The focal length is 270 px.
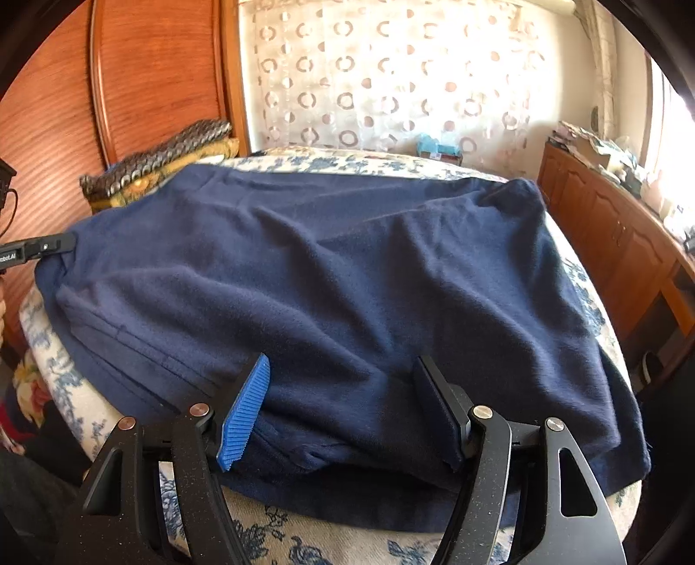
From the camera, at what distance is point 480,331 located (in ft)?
0.381

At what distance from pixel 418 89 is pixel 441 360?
2.059 meters

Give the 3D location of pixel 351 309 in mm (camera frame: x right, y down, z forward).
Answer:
(6, 11, 144)

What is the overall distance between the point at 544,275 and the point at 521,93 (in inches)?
81.35

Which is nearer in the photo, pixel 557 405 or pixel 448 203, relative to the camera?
pixel 557 405

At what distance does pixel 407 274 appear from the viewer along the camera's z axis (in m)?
0.155

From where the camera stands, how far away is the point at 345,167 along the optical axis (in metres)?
0.360

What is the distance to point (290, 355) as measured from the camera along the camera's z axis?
122 mm

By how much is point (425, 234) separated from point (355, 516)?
170 millimetres

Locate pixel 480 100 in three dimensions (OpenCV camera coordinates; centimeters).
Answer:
(99.0, -133.1, 135.9)

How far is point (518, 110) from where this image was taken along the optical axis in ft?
4.187

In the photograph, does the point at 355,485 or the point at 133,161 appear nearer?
the point at 355,485

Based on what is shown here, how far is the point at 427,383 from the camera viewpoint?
9.3 centimetres

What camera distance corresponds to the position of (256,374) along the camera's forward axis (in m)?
0.097

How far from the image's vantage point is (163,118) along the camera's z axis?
0.737 metres

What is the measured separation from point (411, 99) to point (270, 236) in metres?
1.969

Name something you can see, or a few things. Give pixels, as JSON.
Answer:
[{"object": "bed", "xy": [303, 534]}, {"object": "blue-floral white bedspread", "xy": [278, 534]}]
